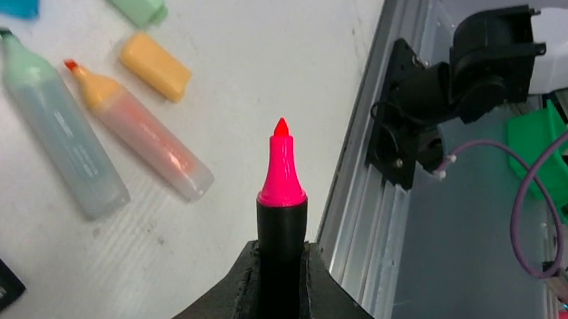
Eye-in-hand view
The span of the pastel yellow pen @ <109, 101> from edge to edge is 22 millimeters.
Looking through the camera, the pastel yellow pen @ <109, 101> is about 214 millimeters away.
